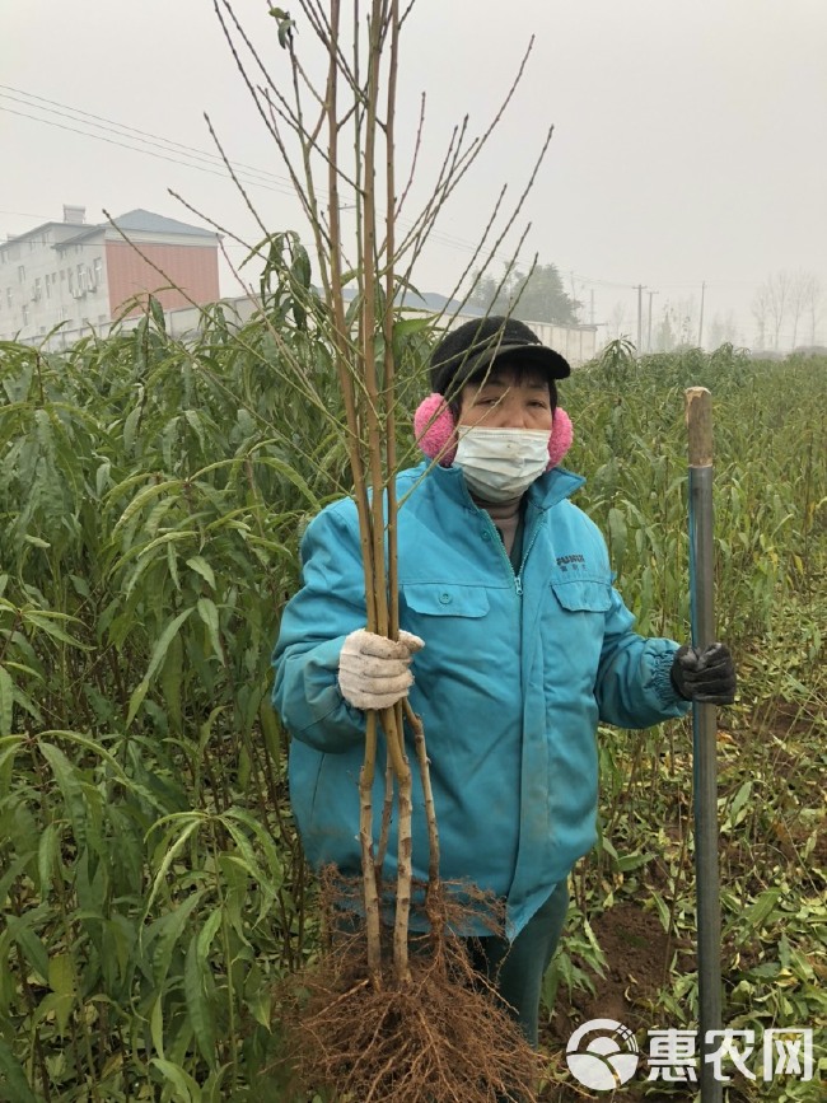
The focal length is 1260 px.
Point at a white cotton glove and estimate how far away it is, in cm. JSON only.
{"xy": [375, 668], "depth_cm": 189.7}
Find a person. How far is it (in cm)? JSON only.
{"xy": [481, 653], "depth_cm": 219.7}
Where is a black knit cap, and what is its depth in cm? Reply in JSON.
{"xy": [490, 349], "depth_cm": 215.1}
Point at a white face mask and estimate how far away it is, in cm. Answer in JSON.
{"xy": [501, 459], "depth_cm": 224.4}
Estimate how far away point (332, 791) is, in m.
2.165
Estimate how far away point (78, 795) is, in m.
2.052
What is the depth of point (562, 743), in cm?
228.1
